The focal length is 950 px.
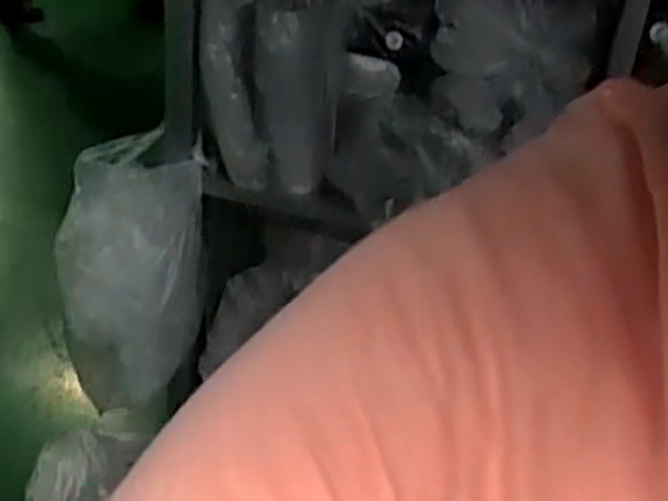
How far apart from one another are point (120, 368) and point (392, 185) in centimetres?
52.5

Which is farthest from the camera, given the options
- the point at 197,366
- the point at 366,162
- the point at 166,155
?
the point at 197,366

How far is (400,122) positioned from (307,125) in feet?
0.39

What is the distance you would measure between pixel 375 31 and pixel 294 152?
329 mm

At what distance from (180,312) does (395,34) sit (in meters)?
0.55

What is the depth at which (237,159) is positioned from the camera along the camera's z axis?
4.148 ft

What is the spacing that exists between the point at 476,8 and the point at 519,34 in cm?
7.8

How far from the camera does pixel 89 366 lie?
142.8 centimetres

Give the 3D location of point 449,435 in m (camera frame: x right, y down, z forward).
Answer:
(0.020, 0.033, 0.170)

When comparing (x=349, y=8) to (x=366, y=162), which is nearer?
(x=366, y=162)

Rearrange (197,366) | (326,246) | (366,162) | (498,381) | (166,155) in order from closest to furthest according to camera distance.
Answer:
(498,381) → (366,162) → (166,155) → (197,366) → (326,246)

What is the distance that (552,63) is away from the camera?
1.41 m

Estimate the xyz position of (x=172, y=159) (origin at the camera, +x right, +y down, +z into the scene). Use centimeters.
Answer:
(-22.8, -12.9, 134.2)

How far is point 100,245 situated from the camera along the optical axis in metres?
1.35

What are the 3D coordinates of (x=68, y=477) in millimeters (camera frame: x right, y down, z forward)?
(-381, 325, 1356)

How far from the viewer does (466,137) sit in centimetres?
122.5

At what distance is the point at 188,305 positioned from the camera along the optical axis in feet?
4.78

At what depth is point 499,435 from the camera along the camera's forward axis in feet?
0.55

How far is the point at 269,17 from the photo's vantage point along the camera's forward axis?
111.0 cm

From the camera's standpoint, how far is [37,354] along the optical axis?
2166 millimetres

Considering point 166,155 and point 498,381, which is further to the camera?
point 166,155

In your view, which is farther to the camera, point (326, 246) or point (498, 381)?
point (326, 246)

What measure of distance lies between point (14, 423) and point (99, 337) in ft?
2.05
